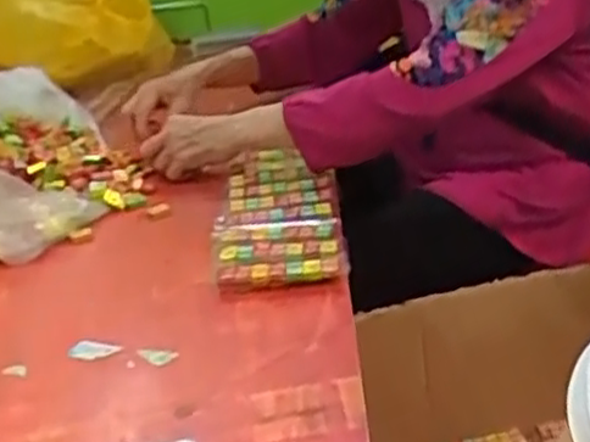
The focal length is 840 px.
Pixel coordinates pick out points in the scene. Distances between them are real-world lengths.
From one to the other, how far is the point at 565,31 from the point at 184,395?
687 millimetres

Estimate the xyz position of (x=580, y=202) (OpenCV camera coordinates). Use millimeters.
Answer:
(423, -27, 1238)

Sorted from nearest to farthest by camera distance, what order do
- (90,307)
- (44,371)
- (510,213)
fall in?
(44,371)
(90,307)
(510,213)

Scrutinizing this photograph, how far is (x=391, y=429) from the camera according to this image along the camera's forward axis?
1123mm

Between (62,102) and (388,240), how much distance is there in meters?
0.528

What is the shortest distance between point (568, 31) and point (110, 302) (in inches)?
25.87

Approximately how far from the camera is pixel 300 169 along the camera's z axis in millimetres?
1030

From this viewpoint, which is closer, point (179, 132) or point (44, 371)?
point (44, 371)

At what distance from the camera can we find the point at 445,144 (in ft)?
3.595

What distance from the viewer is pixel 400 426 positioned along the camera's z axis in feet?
3.693

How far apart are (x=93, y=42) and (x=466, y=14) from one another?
68.3 centimetres

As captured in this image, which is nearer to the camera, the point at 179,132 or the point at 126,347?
the point at 126,347

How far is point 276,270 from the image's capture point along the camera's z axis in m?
0.809

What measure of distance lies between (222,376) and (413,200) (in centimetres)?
57.9

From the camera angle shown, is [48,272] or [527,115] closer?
[48,272]

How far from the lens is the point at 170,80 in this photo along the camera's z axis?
3.809 feet

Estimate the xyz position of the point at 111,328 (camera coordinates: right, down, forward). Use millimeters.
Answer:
(-169, 99, 776)

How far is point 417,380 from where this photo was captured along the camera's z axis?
1.115 metres

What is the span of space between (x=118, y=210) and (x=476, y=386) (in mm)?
537

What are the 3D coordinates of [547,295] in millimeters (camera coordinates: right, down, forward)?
(345, 101, 1144)

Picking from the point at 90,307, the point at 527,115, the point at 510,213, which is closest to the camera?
the point at 90,307

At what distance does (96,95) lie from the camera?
1305 mm

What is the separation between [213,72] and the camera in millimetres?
1230
